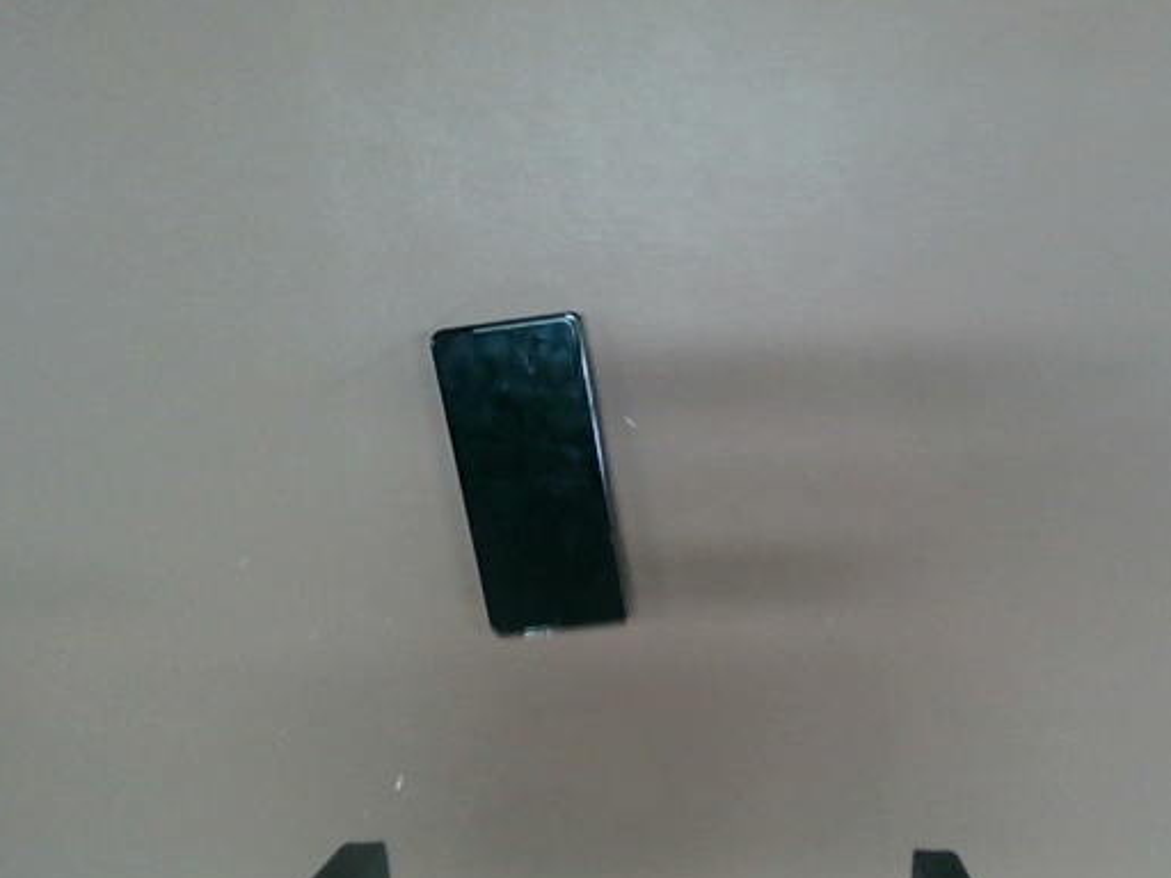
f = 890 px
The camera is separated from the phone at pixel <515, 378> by 42.5 centimetres.
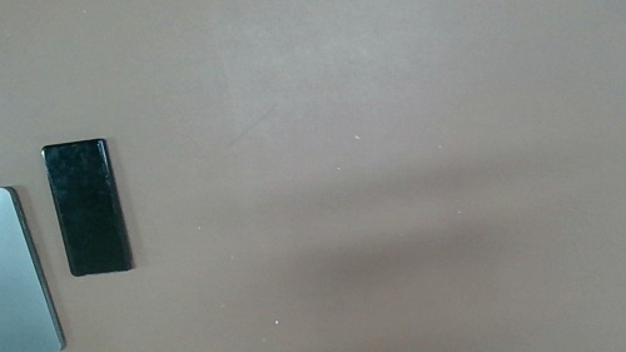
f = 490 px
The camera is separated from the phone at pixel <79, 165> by 55.6 centimetres.
